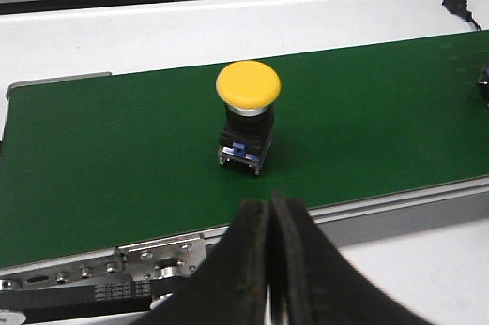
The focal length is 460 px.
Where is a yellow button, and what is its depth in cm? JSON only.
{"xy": [249, 84], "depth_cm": 25.9}
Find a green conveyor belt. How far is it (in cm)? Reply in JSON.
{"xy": [111, 163], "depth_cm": 31.8}
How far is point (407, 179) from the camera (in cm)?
32.1
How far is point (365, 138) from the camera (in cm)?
34.2
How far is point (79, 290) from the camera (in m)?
0.272
